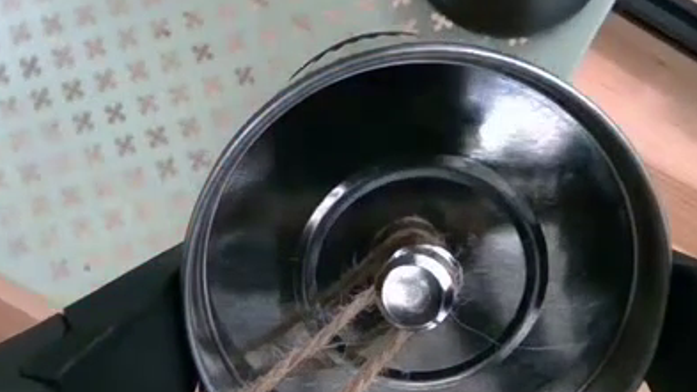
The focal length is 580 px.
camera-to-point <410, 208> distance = 3 inches
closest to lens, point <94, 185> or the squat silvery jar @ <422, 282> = The squat silvery jar @ <422, 282>
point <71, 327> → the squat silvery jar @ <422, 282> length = 2 inches
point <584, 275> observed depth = 4 inches
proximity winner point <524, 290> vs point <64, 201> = Point <524, 290>
